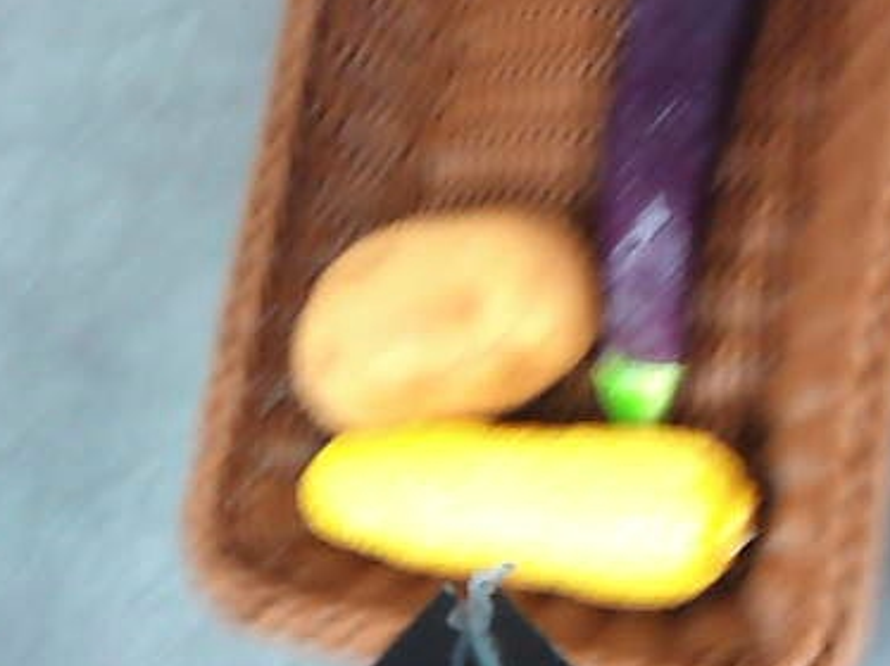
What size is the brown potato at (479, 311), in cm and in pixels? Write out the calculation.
Real size ≈ 8.9 cm
Opposite edges: (295, 329), (598, 301)
Size in pixels = √((598 - 295)² + (329 - 301)²) = 304 px
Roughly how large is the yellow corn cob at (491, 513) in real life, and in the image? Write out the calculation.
Real size ≈ 13.6 cm
Opposite edges: (300, 509), (750, 519)
Size in pixels = √((750 - 300)² + (519 - 509)²) = 450 px
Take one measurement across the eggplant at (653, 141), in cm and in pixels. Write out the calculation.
Real size ≈ 3.2 cm
Opposite edges: (607, 132), (716, 155)
Size in pixels = √((716 - 607)² + (155 - 132)²) = 111 px
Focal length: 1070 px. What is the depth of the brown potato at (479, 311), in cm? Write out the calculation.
Depth = focal length · real size / size in pixels = 1070 · 8.9 / 304 = 31.3 cm
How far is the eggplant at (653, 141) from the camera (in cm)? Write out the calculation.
Depth = focal length · real size / size in pixels = 1070 · 3.2 / 111 = 30.8 cm
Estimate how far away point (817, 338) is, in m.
0.291
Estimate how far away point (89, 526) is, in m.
0.409
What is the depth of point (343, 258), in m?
0.315
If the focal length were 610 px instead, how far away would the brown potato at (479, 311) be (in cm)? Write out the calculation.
Depth = focal length · real size / size in pixels = 610 · 8.9 / 304 = 17.9 cm
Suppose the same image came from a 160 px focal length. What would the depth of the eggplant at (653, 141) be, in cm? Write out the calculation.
Depth = focal length · real size / size in pixels = 160 · 3.2 / 111 = 4.6 cm
